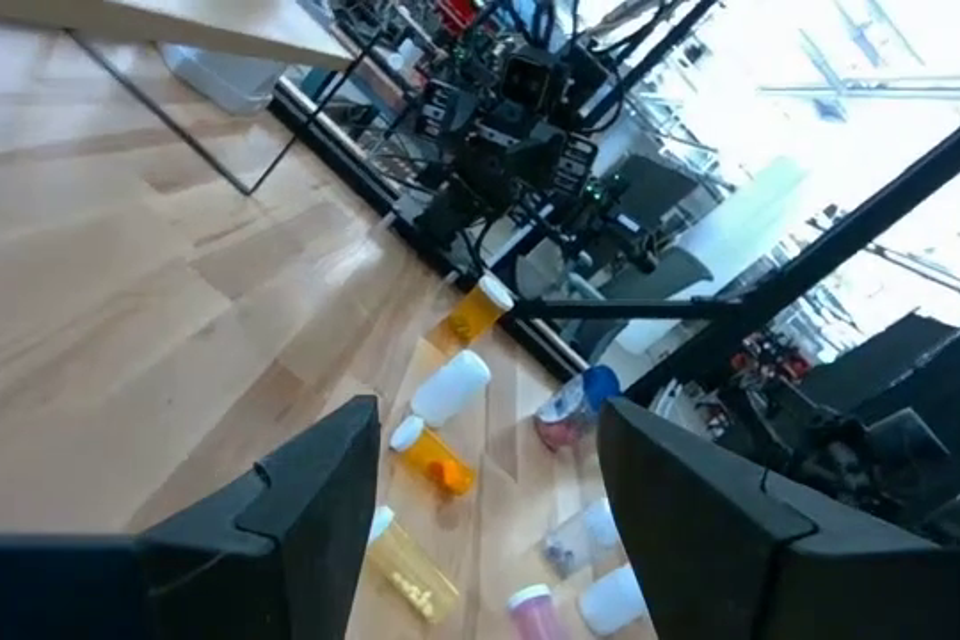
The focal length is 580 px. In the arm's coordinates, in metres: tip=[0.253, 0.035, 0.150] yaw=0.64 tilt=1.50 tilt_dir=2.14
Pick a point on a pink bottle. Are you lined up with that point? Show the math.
Pink bottle: at (528, 605)
Where the gripper would land if it went straight down: below the image
Error right in the image ≈ 0.195 m
Error up in the image ≈ 0.154 m
Image right, in the arm's axes = (cos(yaw), sin(yaw)) = (cos(0.64), sin(0.64)) = (0.802, 0.597)
Image up, in the arm's axes = (-sin(yaw), cos(yaw)) = (-0.597, 0.802)
Move = error right · image right + error up · image up = 0.195 · (0.802, 0.597) + 0.154 · (-0.597, 0.802) = (0.064, 0.240) m
Goal = tip + move = (0.253, 0.035) + (0.064, 0.240) = (0.317, 0.275) m
Length of the move = √(0.064² + 0.240²) = 0.248 m
Lined up (within 0.02 m)? 0.248 ≥ 0.02, so no
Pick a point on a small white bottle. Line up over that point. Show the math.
Small white bottle: at (463, 379)
Where the gripper would land if it went straight down: below the image
Error right in the image ≈ 0.108 m
Error up in the image ≈ 0.284 m
Image right, in the arm's axes = (cos(yaw), sin(yaw)) = (cos(0.64), sin(0.64)) = (0.802, 0.597)
Image up, in the arm's axes = (-sin(yaw), cos(yaw)) = (-0.597, 0.802)
Move = error right · image right + error up · image up = 0.108 · (0.802, 0.597) + 0.284 · (-0.597, 0.802) = (-0.083, 0.292) m
Goal = tip + move = (0.253, 0.035) + (-0.083, 0.292) = (0.170, 0.327) m
Length of the move = √((-0.083)² + 0.292²) = 0.304 m
Lined up before moving (within 0.02 m)? 0.304 ≥ 0.02, so no
